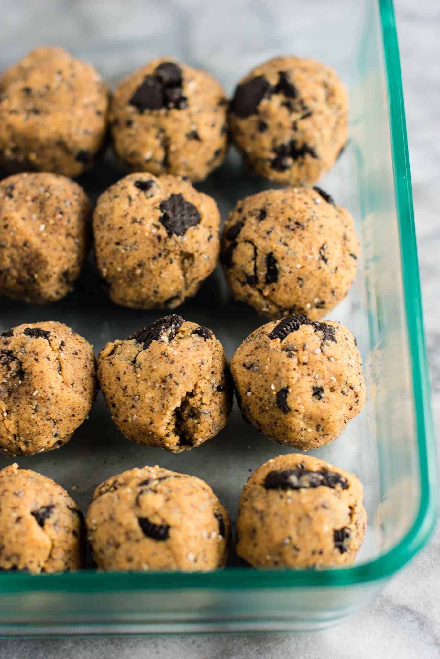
What's the camera depth reading for the crushed oreo piece at pixel (x=304, y=480)?
1: 30.7cm 2: 44.6cm
1
Okay, and how long is the crushed oreo piece at pixel (x=304, y=480) in centimetres?
2.3cm.
Along its longest axis, how long is the cookie dough ball at pixel (x=158, y=522)?
1: 2.2cm 2: 12.0cm 3: 3.9cm 4: 6.8cm
3
Find the real distance, not the image one, between the cookie dough ball at pixel (x=158, y=522) and the crushed oreo piece at pixel (x=304, y=480).
1: 4.3cm 2: 2.1cm
1
